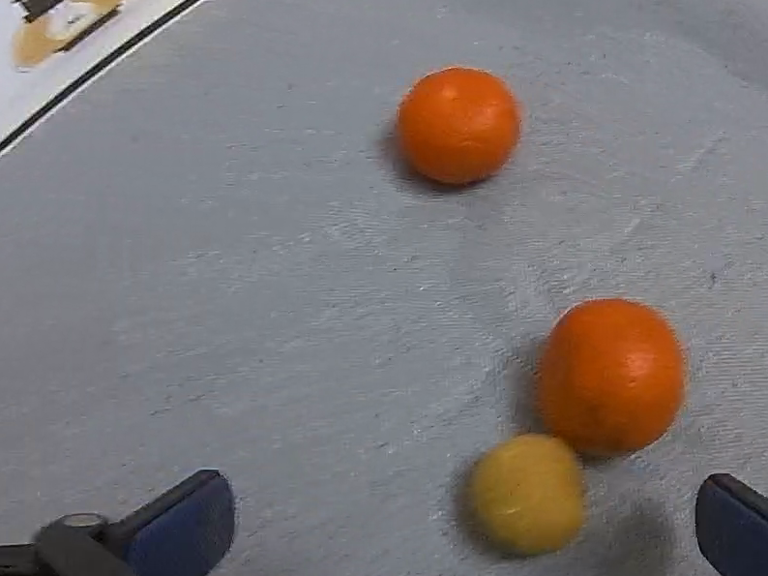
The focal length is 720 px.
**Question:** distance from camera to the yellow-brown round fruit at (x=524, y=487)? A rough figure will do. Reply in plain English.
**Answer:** Approximately 6 inches.

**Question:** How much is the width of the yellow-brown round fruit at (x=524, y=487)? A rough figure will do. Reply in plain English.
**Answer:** Something like 1 inch.

